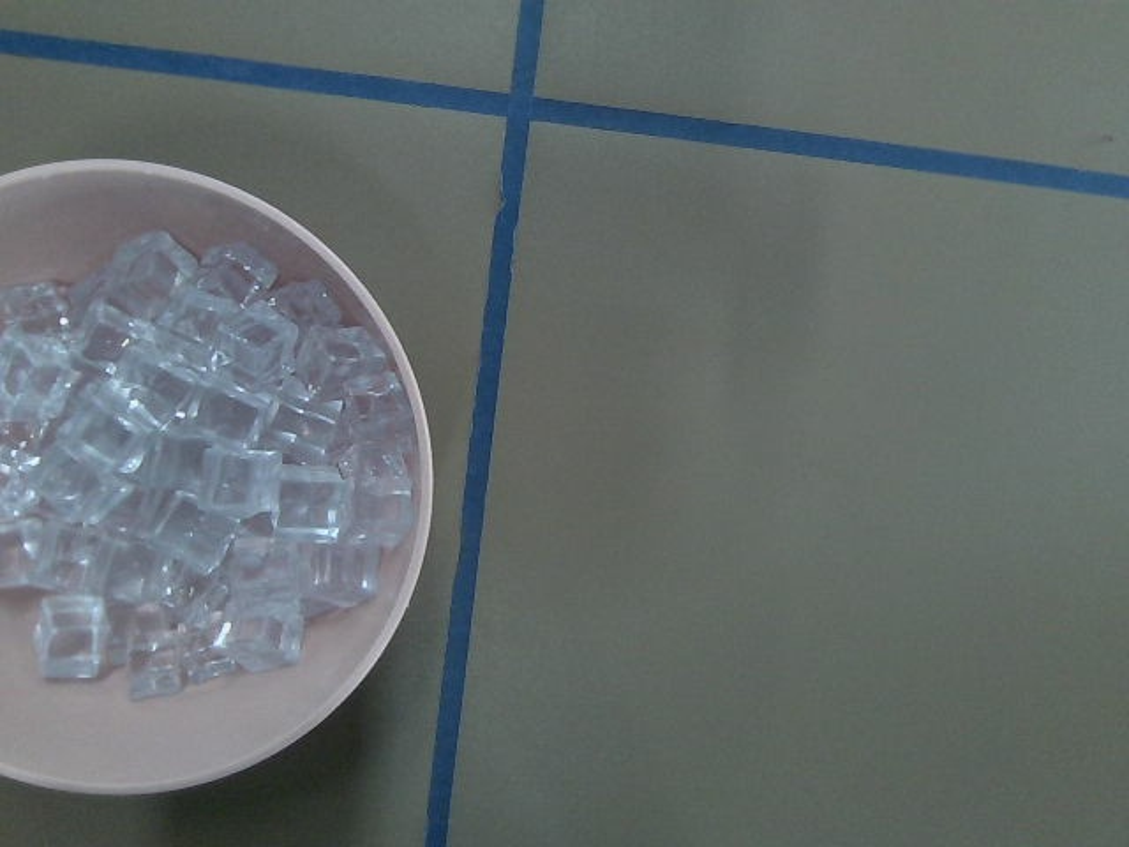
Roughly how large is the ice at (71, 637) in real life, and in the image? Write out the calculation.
Physical size ≈ 3.1 cm
Opposite edges: (71, 595), (71, 678)
Size in the image = 678 − 595 = 83 px
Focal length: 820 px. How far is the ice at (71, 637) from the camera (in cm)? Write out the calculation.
Distance from the camera = focal length × physical size / size in the image = 820 × 3.1 / 83 = 30.6 cm
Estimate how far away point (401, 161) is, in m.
0.354
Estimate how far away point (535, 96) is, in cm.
35.6
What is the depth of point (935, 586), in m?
0.373
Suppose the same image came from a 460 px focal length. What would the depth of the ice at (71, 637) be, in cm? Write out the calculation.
Distance from the camera = focal length × physical size / size in the image = 460 × 3.1 / 83 = 17.2 cm
